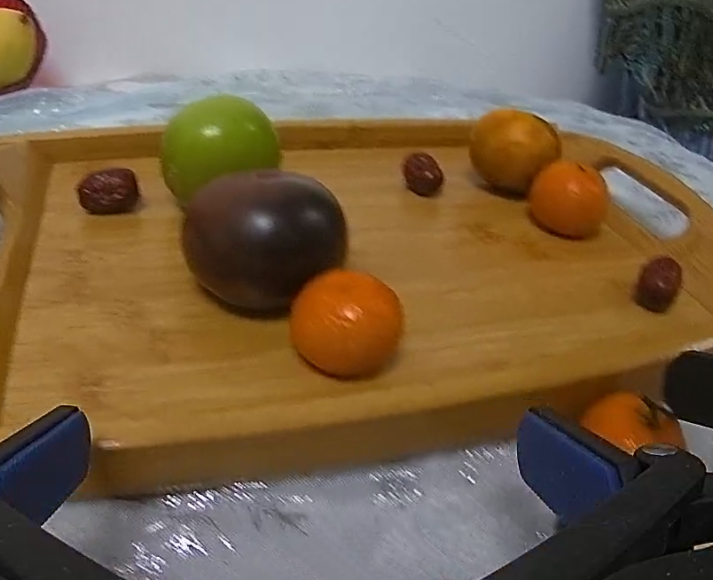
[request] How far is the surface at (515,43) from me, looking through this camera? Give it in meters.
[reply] Approx. 0.820 m
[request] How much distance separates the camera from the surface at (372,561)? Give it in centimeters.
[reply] Approx. 17.6 cm
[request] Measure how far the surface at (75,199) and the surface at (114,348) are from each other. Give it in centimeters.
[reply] Approx. 13.0 cm
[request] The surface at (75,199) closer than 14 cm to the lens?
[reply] No
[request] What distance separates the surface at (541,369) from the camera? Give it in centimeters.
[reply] Approx. 21.2 cm
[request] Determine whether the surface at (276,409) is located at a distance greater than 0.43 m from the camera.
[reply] No
